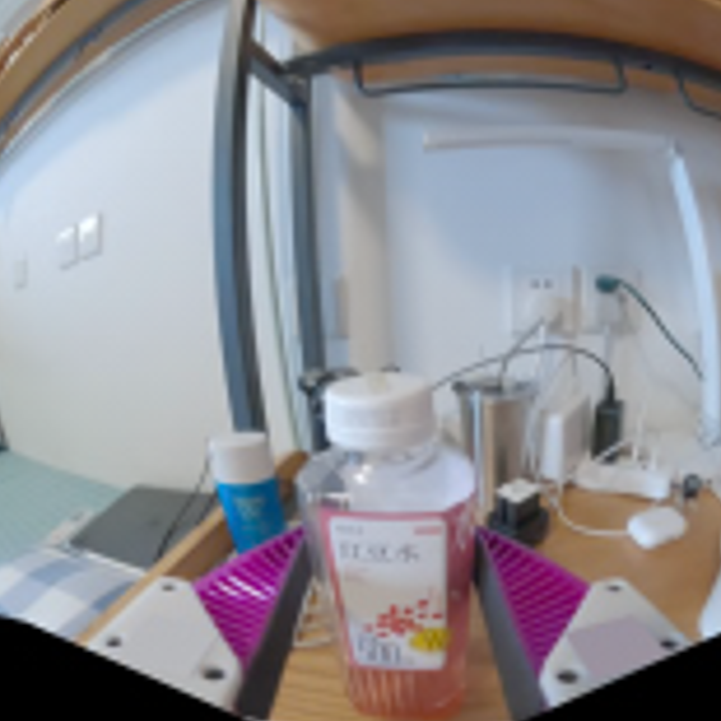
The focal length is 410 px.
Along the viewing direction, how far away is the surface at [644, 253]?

Roughly 0.408 m.

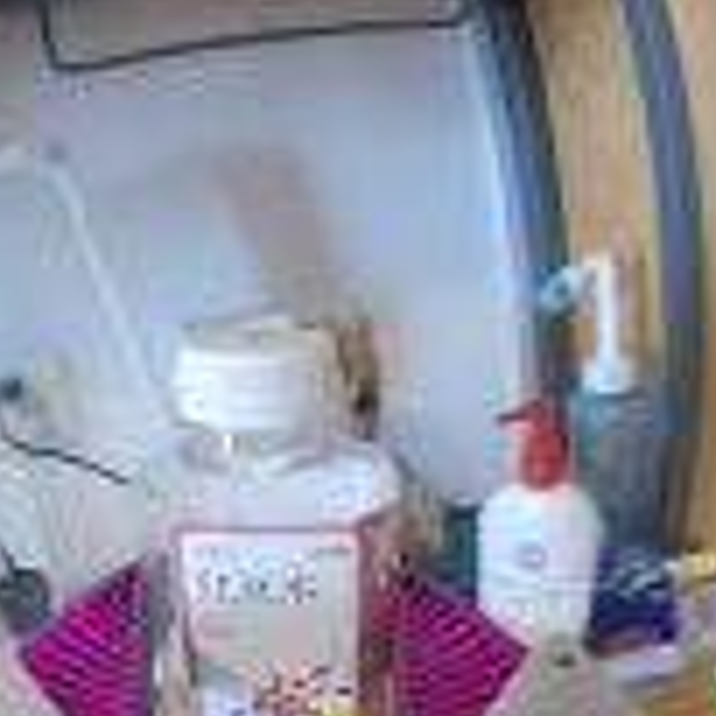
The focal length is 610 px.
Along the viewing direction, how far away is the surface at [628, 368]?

Roughly 0.420 m.

